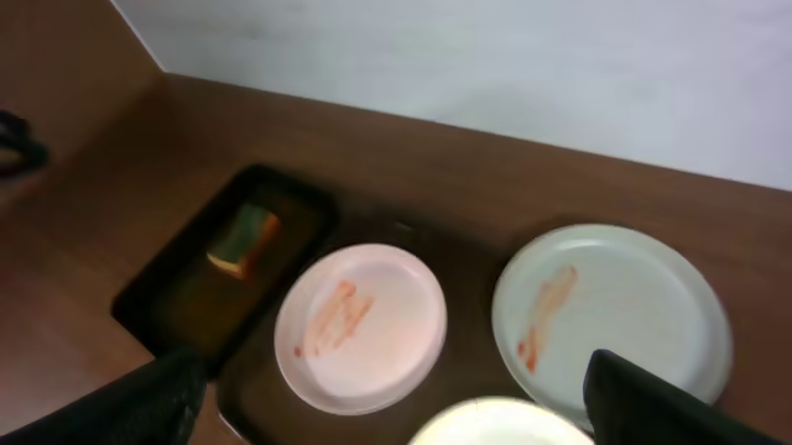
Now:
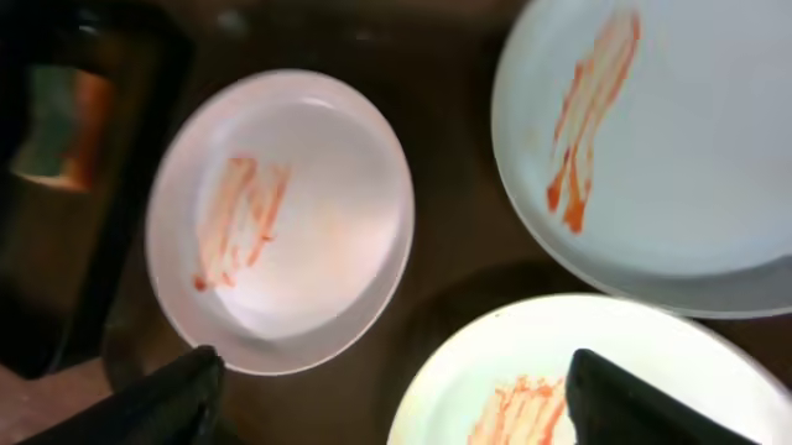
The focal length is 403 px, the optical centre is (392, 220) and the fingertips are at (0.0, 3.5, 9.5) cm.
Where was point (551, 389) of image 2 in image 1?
out of view
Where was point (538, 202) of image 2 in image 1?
[513, 350]
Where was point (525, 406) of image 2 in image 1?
out of view
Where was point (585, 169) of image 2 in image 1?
[541, 339]
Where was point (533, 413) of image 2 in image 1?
out of view
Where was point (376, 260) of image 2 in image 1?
[413, 362]
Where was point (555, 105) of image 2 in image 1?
[529, 301]
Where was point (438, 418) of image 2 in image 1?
out of view
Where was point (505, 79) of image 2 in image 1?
[506, 280]
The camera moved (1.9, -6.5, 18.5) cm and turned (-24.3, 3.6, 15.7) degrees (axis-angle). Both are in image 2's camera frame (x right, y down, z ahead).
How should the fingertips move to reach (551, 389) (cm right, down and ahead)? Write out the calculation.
Same point in image 1: out of view, so can't triangulate
Estimated depth ≈ 20.1 cm
Right of the camera = (x − centre x) × depth / focal length = (551 − 392) × 20.1 / 403 = 7.9 cm
Down from the camera = (y − centre y) × depth / focal length = (389 − 220) × 20.1 / 403 = 8.4 cm
From the fingertips = (right, down, depth) − fingertips = (7.9, 8.4, 20.1) − (0.0, 3.5, 9.5) = (7.9, 4.9, 10.6) cm
Is that point where the fingertips would close? no
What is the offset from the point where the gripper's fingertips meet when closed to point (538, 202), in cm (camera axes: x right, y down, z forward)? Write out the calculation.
Same point in image 1: (513, 350)
Lens distortion: small
With the camera's turn undone = (513, 350) rotated by (24.3, -3.6, -15.7) degrees = (489, 144)
Shift in y = 144 − 202 = -58 px
Pixels from centre = 144 − 220 = -76 px
Depth = (focal length × move down − pixels from centre × move ahead) / shift = (403 × (-6.5) − (-76) × 18.5) / (-58) = (-2619.5 − (-1406)) / (-58) = -1213.5 / (-58) = 20.9 cm
Right of the camera = (x − centre x) × depth / focal length = (538 − 392) × 20.9 / 403 = 7.6 cm
Down from the camera = (y − centre y) × depth / focal length = (202 − 220) × 20.9 / 403 = -0.9 cm
From the fingertips = (right, down, depth) − fingertips = (7.6, -0.9, 20.9) − (0.0, 3.5, 9.5) = (7.6, -4.4, 11.4) cm
Is that point where the fingertips would close? no
